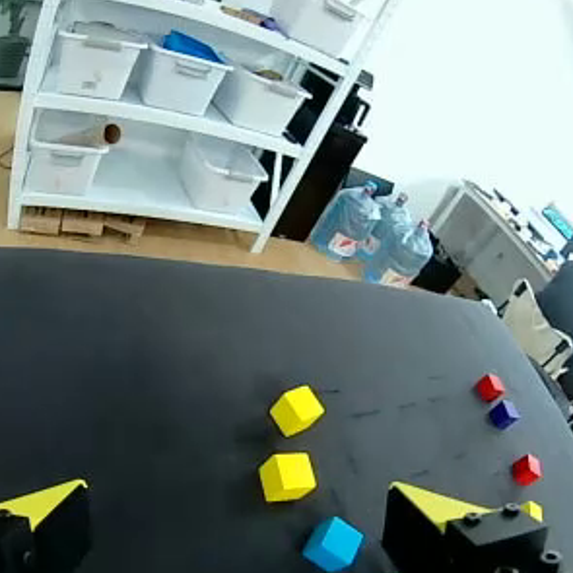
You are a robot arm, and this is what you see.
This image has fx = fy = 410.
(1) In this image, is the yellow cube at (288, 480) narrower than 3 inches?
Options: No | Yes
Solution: Yes
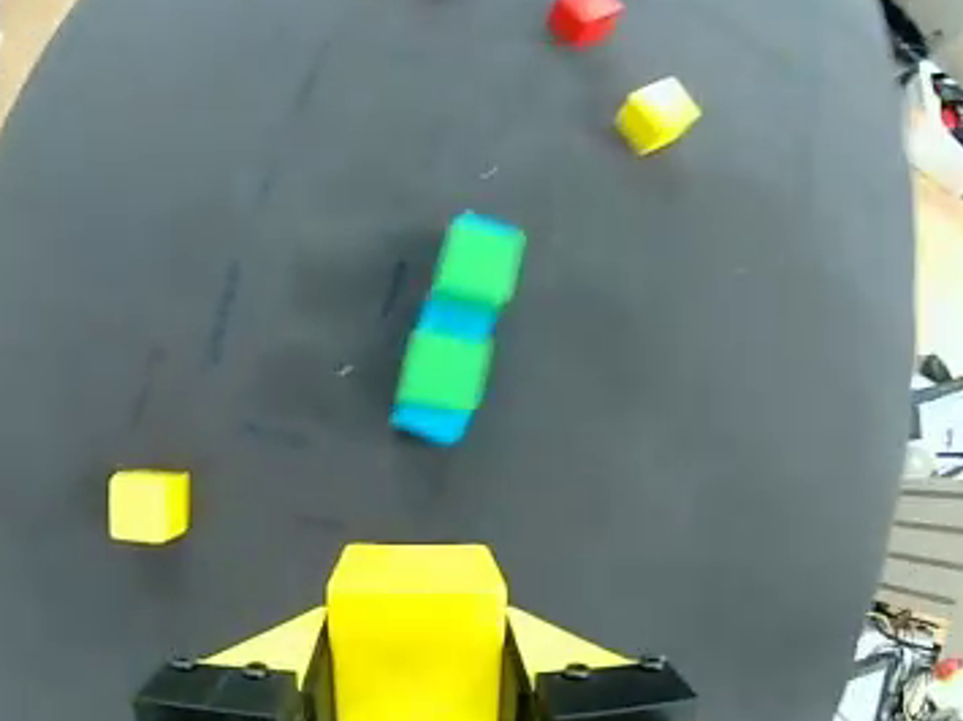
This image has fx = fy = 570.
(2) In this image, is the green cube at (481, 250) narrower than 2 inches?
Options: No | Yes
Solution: Yes
